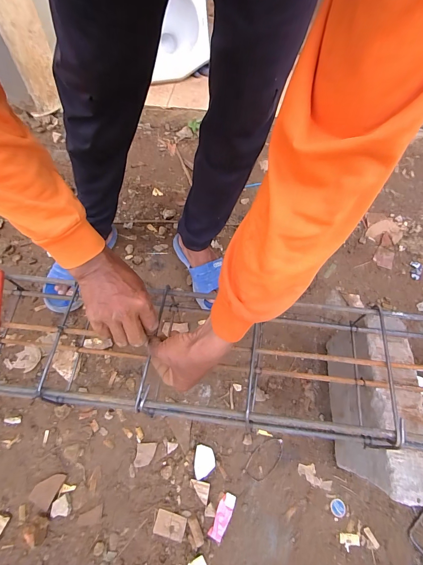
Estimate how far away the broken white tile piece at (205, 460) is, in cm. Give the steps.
Edges: (200, 444), (200, 480)
Actual size ≈ 7.3 cm
Apparent size = 480 - 444 = 36 px
Focal length ≈ 280 px
Distance from the camera = focal length · actual size / apparent size = 280 · 7.3 / 36 = 56.8 cm
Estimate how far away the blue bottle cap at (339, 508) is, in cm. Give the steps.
Edges: (337, 498), (337, 518)
Actual size ≈ 3.8 cm
Apparent size = 518 - 498 = 20 px
Distance from the camera = focal length · actual size / apparent size = 280 · 3.8 / 20 = 53.2 cm
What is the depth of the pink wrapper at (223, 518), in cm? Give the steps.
Edges: (231, 493), (213, 541)
Actual size ≈ 9.4 cm
Apparent size = √((231 - 213)² + (541 - 493)²) = 51 px
Distance from the camera = focal length · actual size / apparent size = 280 · 9.4 / 51 = 51.6 cm
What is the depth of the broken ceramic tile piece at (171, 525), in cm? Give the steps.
Edges: (155, 520), (185, 531)
Actual size ≈ 5.9 cm
Apparent size = √((185 - 155)² + (531 - 520)²) = 32 px
Distance from the camera = focal length · actual size / apparent size = 280 · 5.9 / 32 = 51.6 cm
